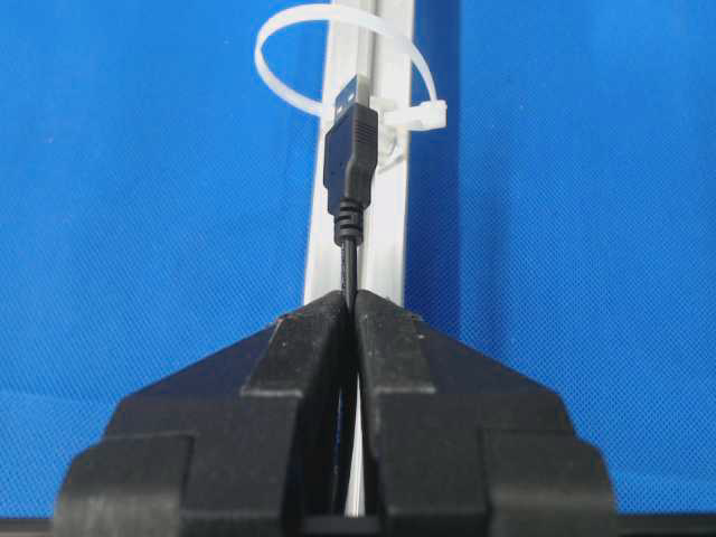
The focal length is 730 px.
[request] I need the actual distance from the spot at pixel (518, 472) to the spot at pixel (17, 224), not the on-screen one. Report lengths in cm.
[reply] Close to 21.0 centimetres.
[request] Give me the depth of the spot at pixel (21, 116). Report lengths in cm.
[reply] 25.7 centimetres, roughly.
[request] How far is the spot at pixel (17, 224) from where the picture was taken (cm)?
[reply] About 24.0 centimetres.
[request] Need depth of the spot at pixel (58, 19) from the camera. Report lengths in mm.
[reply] Depth: 275 millimetres.
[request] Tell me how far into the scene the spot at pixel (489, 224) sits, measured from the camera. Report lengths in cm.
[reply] I'd say 25.6 centimetres.
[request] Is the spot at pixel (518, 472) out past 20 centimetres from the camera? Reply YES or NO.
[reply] NO
